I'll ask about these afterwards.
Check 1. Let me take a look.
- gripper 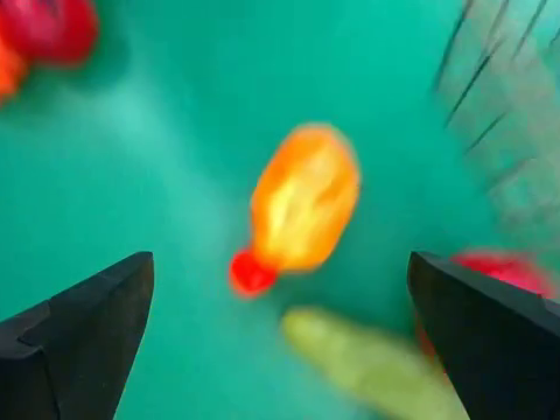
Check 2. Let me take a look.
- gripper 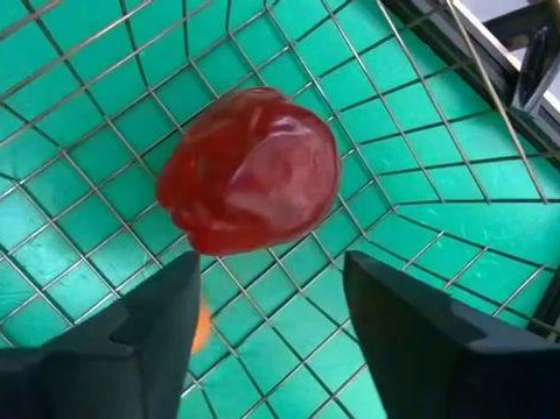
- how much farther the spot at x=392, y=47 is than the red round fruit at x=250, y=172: 4.1 inches
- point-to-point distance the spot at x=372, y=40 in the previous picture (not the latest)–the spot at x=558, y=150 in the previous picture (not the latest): 5.7 inches
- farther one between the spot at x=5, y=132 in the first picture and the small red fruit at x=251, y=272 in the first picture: The spot at x=5, y=132 in the first picture
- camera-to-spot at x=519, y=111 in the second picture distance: 10.8 inches
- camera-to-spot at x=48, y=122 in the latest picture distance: 7.4 inches
